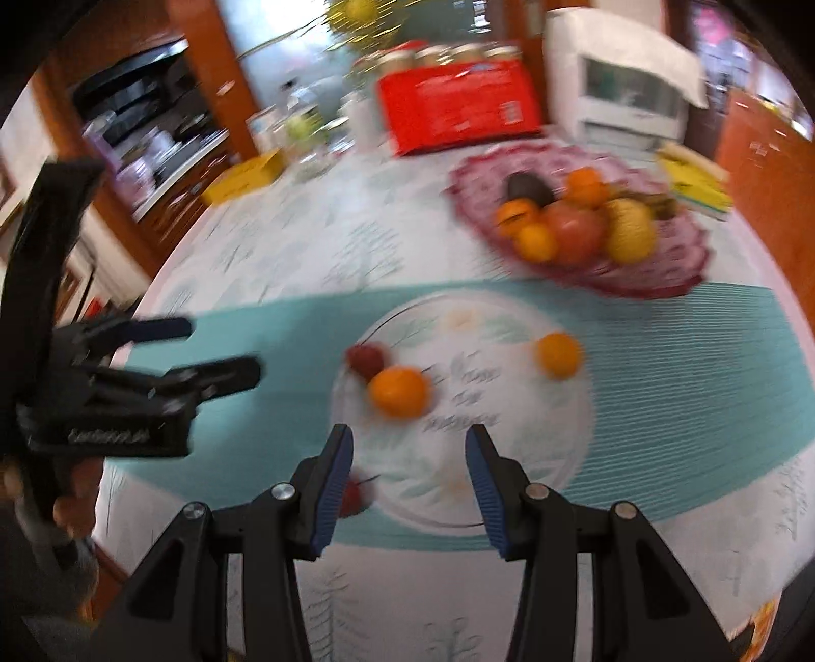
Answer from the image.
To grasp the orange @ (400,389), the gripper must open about 4 cm.
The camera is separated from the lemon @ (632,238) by 22 cm.
